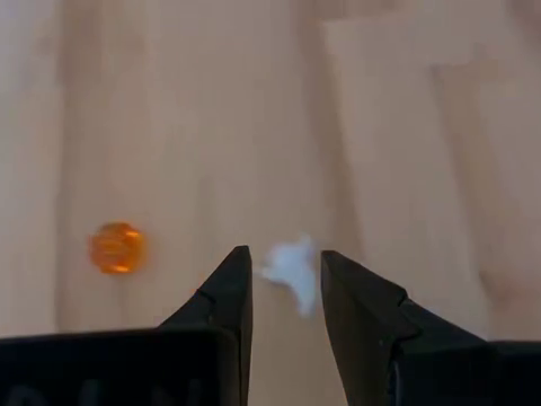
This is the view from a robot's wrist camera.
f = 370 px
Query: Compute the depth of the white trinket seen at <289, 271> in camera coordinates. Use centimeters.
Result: 15.7 centimeters.
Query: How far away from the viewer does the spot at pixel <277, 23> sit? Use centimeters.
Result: About 18.9 centimeters.
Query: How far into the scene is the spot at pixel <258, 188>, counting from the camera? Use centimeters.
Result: Maybe 16.8 centimeters.
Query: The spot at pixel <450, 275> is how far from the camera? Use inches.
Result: Close to 6.0 inches.
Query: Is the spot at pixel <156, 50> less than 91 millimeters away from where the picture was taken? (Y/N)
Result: N
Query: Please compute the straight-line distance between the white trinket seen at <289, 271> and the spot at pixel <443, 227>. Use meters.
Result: I'd say 0.070 meters.
